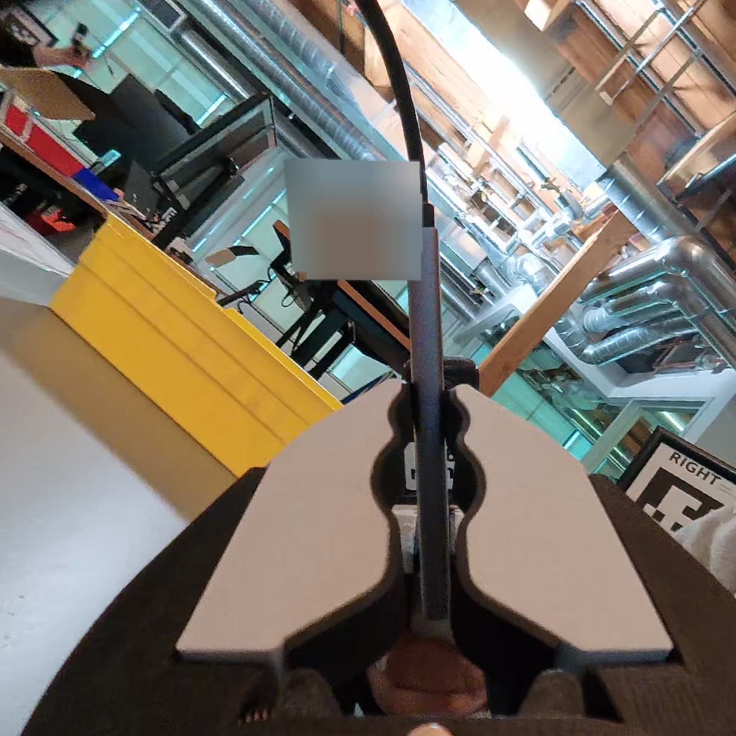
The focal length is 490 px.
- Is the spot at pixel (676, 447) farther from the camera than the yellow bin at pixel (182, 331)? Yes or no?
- Yes
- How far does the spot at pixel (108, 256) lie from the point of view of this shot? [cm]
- 49.3 cm
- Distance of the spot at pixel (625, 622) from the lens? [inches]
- 2.3 in
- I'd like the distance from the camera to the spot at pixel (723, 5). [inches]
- 95.1 in
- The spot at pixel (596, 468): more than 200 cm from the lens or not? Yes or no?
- Yes
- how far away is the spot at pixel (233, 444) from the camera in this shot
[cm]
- 44.8 cm
